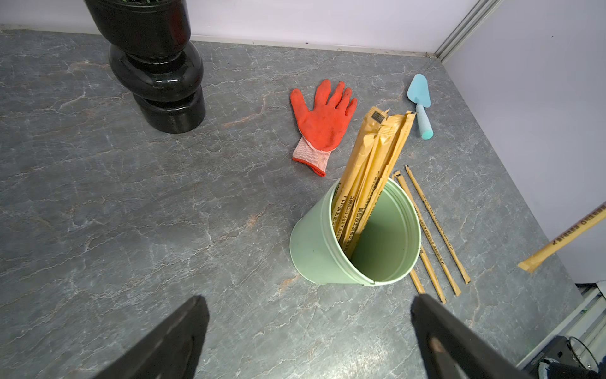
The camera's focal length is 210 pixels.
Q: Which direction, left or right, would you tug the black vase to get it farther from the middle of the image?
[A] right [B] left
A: [B]
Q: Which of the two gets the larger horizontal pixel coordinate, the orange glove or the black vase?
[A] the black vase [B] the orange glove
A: [B]
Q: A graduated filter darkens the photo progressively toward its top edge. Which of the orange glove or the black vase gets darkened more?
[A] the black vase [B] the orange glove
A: [A]
